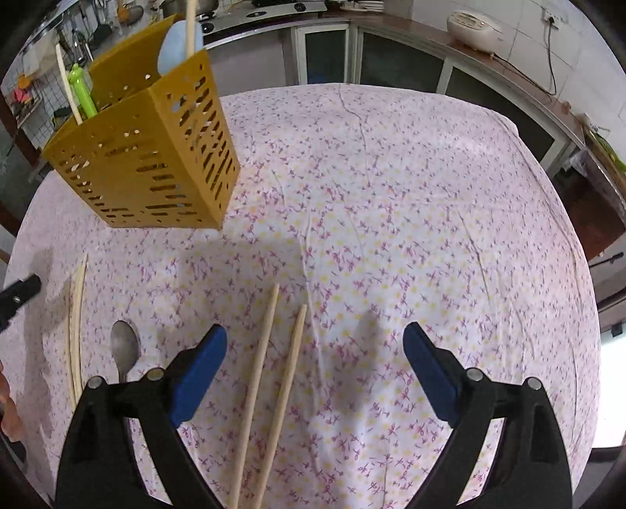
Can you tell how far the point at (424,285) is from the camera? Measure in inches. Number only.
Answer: 6.5
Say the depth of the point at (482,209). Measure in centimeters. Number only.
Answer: 19.4
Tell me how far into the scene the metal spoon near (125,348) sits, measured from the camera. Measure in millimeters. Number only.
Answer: 139
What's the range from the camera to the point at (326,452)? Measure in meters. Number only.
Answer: 0.118
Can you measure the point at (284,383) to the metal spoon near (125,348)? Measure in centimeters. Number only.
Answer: 13.2
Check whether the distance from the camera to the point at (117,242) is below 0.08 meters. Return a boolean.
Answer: False
